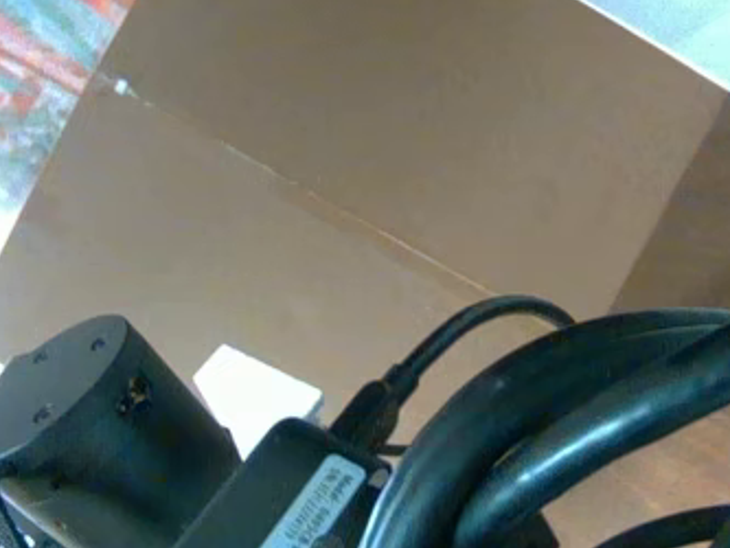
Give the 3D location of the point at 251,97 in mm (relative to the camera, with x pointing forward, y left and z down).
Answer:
(951, 146, -228)

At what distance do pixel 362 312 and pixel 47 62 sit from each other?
190.6cm

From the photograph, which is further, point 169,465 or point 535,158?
point 535,158

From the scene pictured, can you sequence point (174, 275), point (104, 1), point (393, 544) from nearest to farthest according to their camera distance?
point (393, 544) < point (174, 275) < point (104, 1)

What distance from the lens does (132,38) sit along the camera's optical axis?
95.4 cm

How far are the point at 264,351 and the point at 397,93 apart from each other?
1.266 ft

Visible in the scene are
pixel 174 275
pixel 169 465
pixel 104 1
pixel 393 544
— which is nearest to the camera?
pixel 393 544

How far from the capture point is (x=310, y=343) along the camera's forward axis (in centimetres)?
96.3

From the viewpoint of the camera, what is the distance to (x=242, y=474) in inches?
5.03

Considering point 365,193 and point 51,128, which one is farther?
point 51,128

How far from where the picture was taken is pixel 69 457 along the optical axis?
185mm

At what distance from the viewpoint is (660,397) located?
8.1cm

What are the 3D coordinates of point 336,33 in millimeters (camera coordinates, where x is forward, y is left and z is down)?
(948, 35, -311)

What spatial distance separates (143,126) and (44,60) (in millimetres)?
1698

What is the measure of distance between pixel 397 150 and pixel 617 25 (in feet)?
1.115

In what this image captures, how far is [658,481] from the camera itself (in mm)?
659

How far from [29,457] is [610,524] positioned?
65.1cm

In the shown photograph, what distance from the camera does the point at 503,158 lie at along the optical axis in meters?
0.957

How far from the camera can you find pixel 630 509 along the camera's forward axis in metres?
0.679

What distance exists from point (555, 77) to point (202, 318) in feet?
1.869

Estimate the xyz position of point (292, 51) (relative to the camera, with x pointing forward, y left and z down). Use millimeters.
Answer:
(949, 92, -288)

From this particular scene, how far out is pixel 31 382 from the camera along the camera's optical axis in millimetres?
213

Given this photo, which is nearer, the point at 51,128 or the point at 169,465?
the point at 169,465
